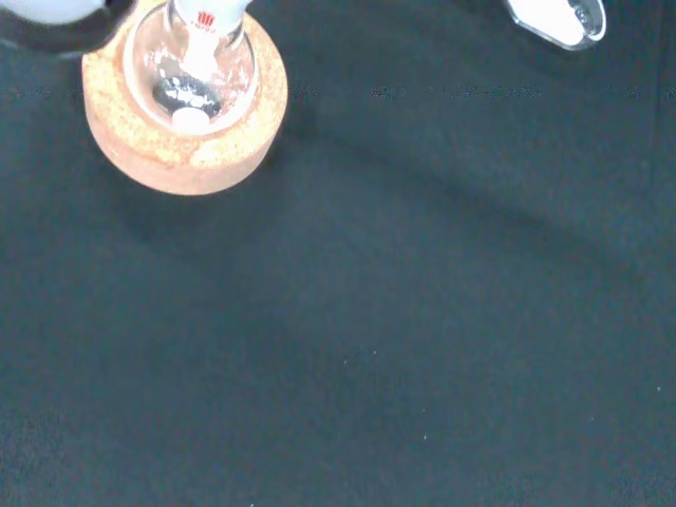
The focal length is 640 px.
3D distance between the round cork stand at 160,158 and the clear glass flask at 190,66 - 3.6 cm
